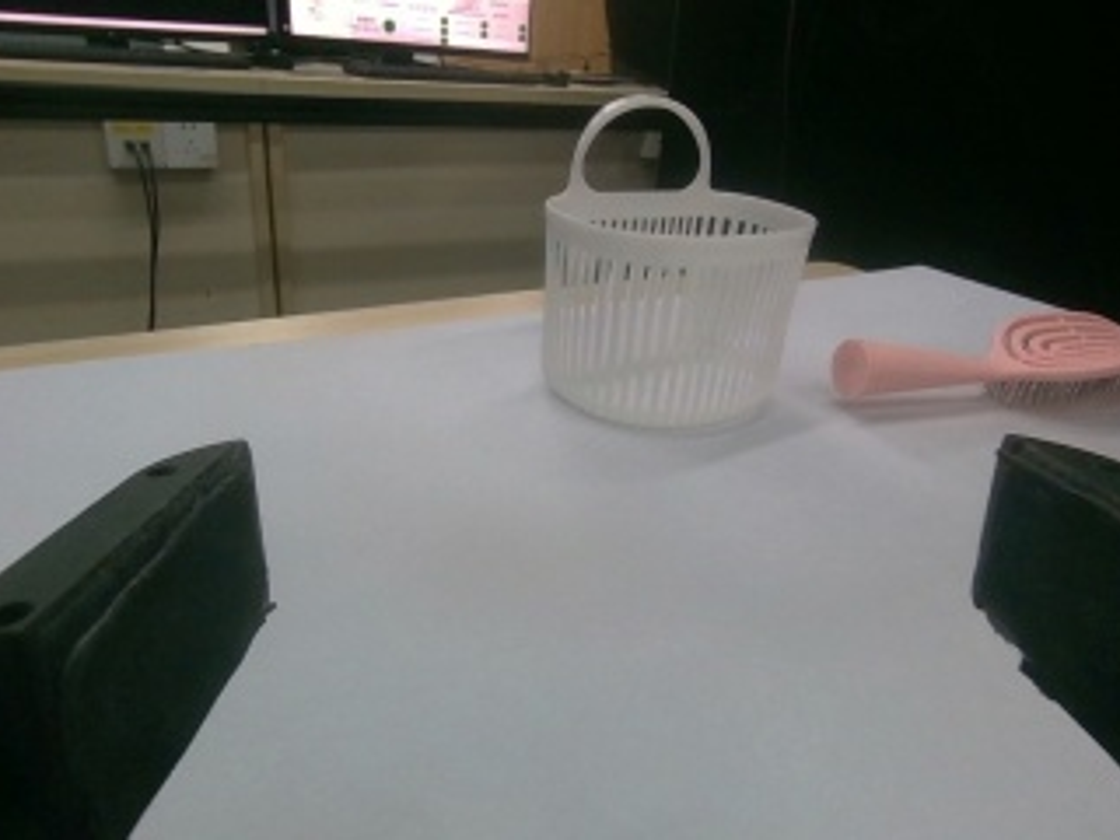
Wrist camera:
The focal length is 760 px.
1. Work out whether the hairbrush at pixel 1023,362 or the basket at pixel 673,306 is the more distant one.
the hairbrush
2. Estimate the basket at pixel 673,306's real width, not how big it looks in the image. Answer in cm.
roughly 11.9 cm
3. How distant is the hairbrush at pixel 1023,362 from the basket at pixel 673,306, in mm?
roughly 227 mm
